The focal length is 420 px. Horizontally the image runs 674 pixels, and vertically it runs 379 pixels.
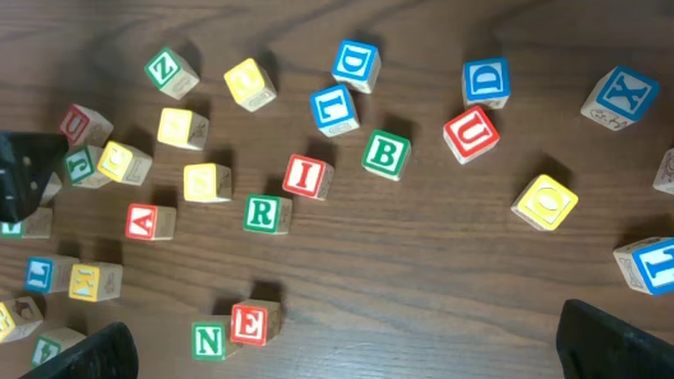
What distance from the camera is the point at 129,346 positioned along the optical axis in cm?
9.4

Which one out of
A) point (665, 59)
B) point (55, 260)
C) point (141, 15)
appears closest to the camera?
point (665, 59)

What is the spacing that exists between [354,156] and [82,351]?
11.44 inches

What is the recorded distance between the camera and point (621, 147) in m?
0.308

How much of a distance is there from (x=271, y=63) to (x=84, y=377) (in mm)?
340

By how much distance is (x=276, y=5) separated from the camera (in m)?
0.386

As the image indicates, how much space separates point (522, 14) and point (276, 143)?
23.0 cm

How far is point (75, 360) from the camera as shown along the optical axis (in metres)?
0.074

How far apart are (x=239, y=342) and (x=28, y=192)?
202 millimetres

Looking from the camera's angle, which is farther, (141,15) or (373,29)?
(141,15)

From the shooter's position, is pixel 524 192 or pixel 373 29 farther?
pixel 373 29

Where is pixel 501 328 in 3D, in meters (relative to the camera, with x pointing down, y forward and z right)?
(0.106, 0.314, 0.125)

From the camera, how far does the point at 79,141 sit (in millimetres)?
389

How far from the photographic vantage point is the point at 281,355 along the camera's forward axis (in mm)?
351

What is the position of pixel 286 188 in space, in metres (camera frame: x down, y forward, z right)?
(-0.001, 0.334, -0.041)

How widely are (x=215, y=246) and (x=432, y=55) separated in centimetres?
25.3

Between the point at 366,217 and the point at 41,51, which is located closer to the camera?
the point at 366,217

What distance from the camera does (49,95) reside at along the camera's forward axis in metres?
0.438

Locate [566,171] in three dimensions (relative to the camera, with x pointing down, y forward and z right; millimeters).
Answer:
(-14, 315, 174)

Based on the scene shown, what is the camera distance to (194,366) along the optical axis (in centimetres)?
36.9

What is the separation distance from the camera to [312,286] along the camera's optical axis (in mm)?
351

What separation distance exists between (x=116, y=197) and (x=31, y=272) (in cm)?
10.3

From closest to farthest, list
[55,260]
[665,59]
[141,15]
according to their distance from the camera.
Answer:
[665,59] < [55,260] < [141,15]
